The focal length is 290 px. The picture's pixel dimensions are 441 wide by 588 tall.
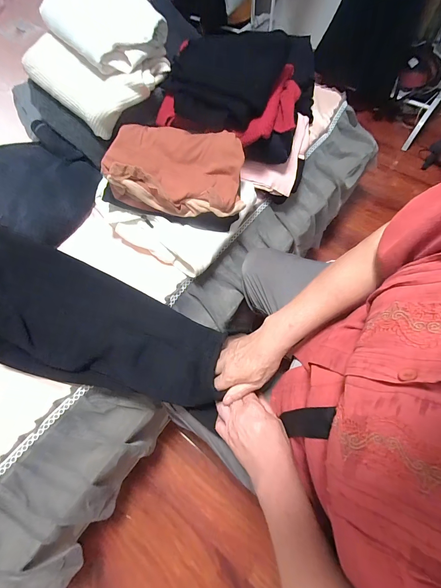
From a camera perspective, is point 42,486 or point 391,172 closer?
point 42,486

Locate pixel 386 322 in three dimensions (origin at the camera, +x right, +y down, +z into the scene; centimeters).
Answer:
(14.9, 2.5, 26.8)

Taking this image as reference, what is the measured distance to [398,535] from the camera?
0.19m

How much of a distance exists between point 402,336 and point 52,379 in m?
0.58

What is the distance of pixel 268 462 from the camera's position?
372 mm

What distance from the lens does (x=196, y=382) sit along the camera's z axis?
0.47 meters

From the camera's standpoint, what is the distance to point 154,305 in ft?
1.98

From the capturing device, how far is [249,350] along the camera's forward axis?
428 millimetres

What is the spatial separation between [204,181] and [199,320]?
0.32 m

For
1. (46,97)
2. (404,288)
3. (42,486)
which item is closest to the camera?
(404,288)

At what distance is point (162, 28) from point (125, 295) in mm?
614

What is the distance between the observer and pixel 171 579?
762 millimetres

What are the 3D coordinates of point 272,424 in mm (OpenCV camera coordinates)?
(69, 174, 402)

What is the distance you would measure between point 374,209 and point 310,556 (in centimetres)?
123.0

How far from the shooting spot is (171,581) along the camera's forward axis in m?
0.76

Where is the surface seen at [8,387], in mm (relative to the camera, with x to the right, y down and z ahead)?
(-406, 177, 555)

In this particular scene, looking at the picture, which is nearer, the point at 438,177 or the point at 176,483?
the point at 176,483

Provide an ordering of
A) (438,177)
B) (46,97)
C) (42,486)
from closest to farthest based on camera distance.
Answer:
(42,486)
(46,97)
(438,177)

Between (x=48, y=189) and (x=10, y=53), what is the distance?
3.666 feet

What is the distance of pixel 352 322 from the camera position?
14.01 inches

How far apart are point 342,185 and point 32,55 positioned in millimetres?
899

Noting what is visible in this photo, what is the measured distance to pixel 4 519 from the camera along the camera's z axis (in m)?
0.51

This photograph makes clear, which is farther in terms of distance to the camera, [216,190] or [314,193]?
[314,193]
